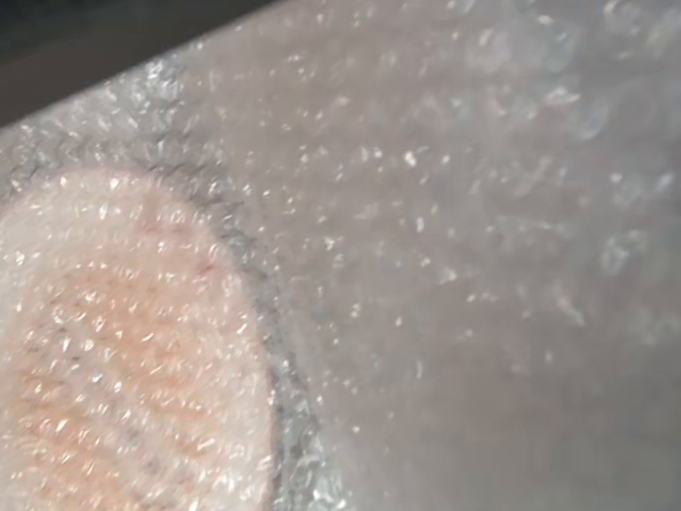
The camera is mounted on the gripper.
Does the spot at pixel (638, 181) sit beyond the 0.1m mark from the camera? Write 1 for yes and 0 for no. 1
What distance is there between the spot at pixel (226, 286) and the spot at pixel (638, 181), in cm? Roughly 12.8cm.
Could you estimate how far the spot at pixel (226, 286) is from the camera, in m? 0.220m, roughly.
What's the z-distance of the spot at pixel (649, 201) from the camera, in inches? 6.7in from the camera.
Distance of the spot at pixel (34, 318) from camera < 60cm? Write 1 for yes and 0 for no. 1
